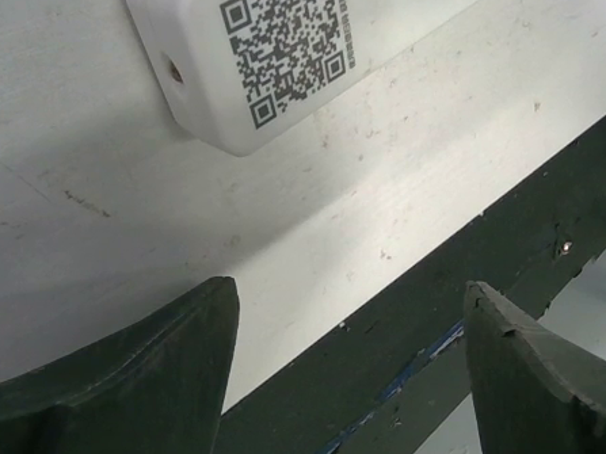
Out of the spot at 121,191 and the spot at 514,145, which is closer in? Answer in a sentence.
Weighing the spot at 121,191 against the spot at 514,145 for camera distance, the nearer is the spot at 121,191.
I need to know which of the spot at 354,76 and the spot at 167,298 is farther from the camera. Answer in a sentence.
Looking at the spot at 354,76 and the spot at 167,298, the one further back is the spot at 167,298.
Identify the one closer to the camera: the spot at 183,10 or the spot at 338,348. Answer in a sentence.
Of the spot at 183,10 and the spot at 338,348, the lower depth value goes to the spot at 183,10.
